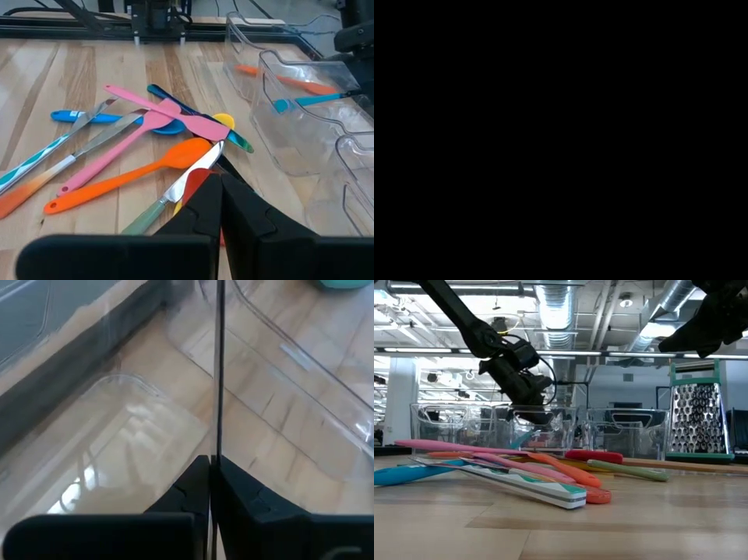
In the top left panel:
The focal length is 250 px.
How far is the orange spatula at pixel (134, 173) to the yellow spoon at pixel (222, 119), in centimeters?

roughly 16.4 cm

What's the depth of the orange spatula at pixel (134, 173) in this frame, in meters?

I'd say 0.311 m.

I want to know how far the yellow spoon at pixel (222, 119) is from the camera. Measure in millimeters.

That's 396 mm.

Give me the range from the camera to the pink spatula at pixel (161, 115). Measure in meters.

Approximately 0.379 m.

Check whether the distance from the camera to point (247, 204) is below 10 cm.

Yes

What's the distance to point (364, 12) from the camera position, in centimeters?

It's roughly 31.1 cm from the lens.

